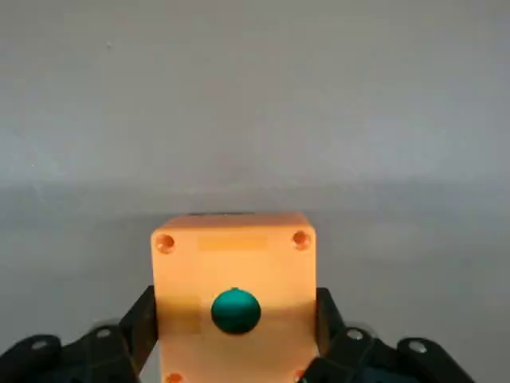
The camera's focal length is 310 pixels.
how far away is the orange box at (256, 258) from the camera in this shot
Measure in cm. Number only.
13.7
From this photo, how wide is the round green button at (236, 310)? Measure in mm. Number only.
21
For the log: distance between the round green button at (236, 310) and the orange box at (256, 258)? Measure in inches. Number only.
1.0
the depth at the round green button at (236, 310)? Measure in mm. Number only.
141
